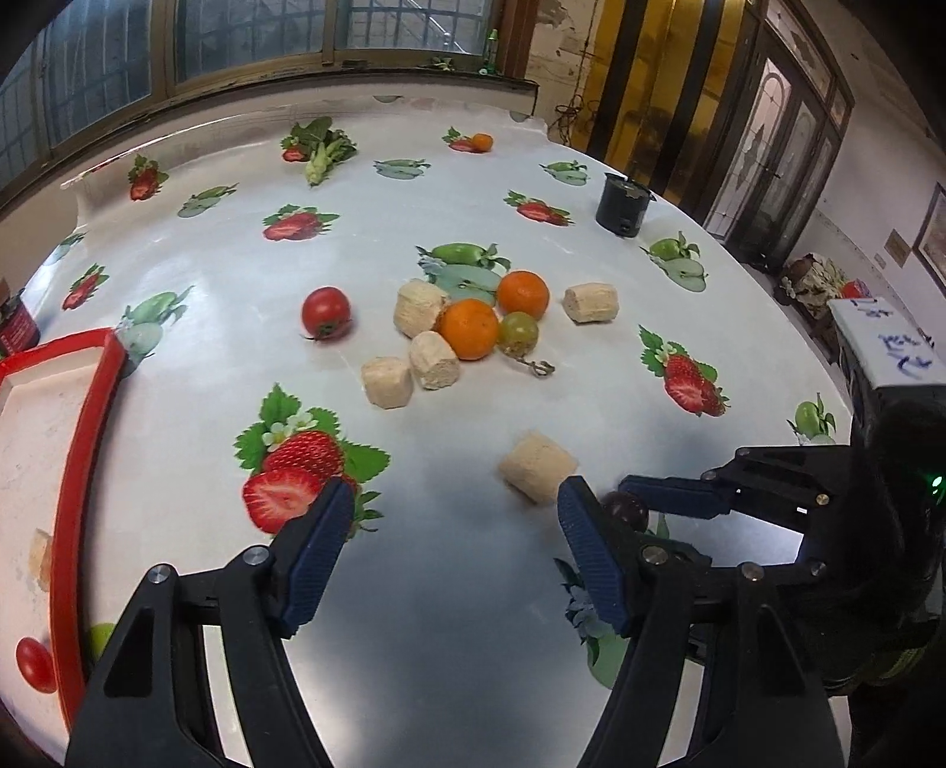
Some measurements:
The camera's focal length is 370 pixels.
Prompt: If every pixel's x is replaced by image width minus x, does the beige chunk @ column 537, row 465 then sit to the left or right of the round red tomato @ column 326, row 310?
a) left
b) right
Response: a)

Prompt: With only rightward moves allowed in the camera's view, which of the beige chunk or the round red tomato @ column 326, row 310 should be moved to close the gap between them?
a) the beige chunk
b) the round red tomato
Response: b)

